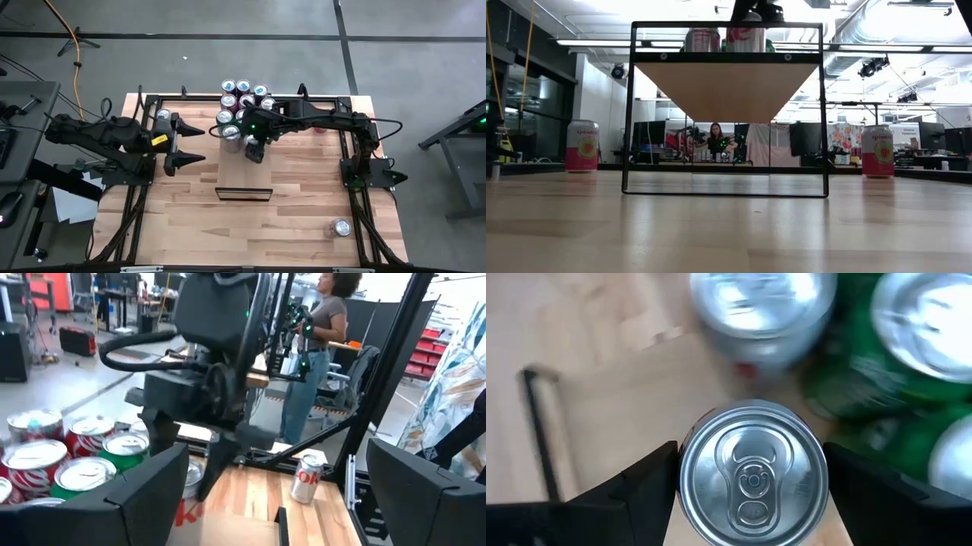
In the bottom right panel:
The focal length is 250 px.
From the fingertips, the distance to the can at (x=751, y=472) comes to 2 cm.
